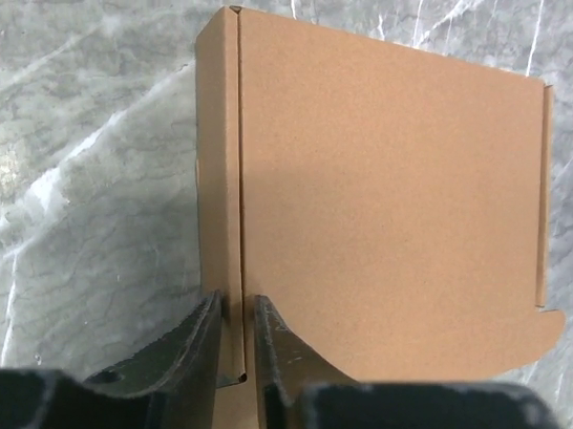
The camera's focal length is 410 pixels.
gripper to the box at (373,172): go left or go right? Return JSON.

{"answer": "right"}

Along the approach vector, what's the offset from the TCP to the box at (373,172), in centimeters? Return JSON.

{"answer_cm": 5.5}

